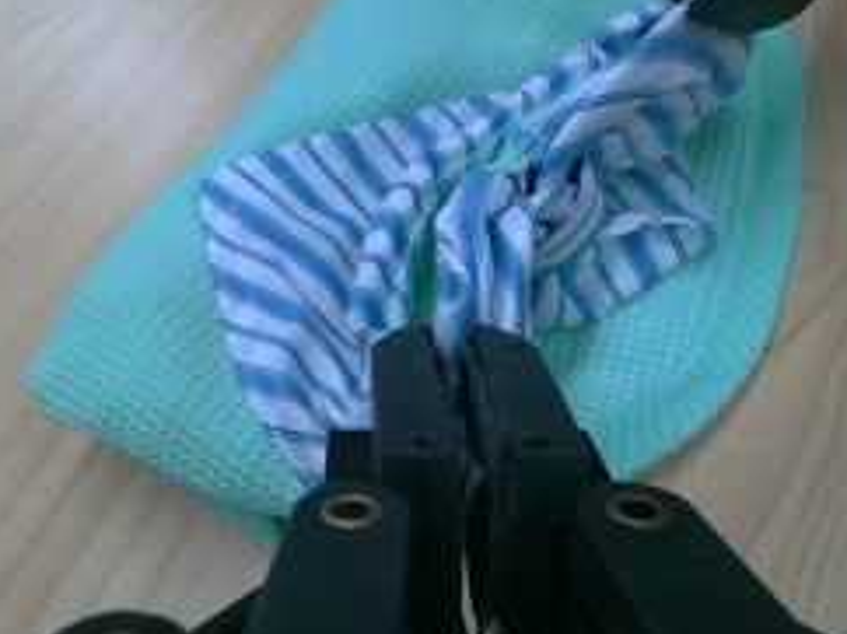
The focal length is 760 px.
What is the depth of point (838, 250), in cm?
16.0
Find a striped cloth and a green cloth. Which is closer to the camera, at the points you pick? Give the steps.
Striped cloth: at (512, 194), depth ≈ 14.5 cm
Green cloth: at (463, 5), depth ≈ 18.7 cm
Comparison: 14.5 < 18.7
Answer: striped cloth
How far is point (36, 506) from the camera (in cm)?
16.2
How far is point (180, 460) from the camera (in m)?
0.14
